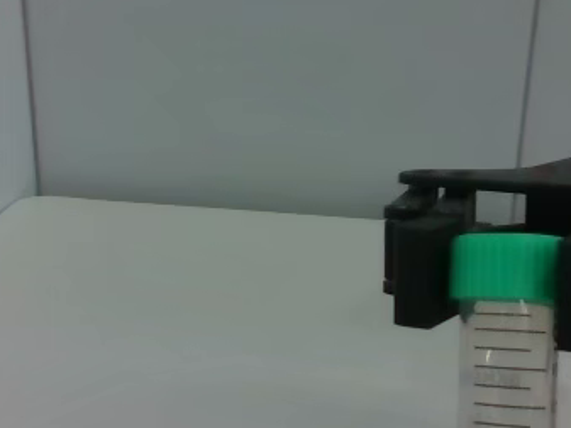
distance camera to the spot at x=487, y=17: 71.4 cm
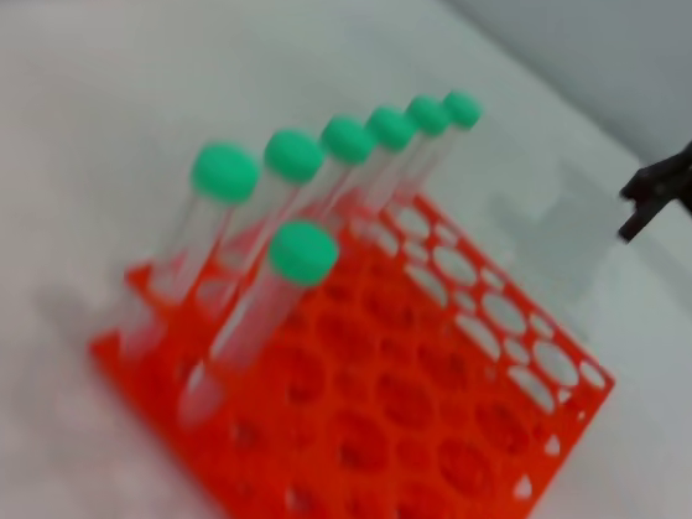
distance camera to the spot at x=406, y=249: 39.2 cm
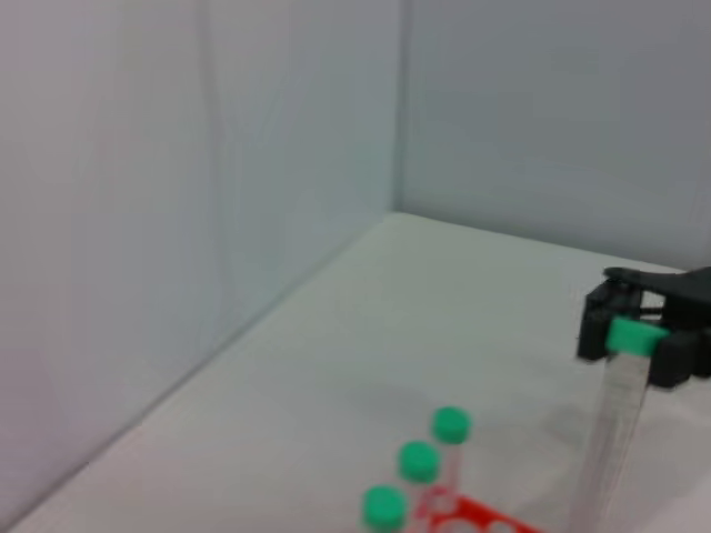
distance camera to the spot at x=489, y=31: 73.8 cm
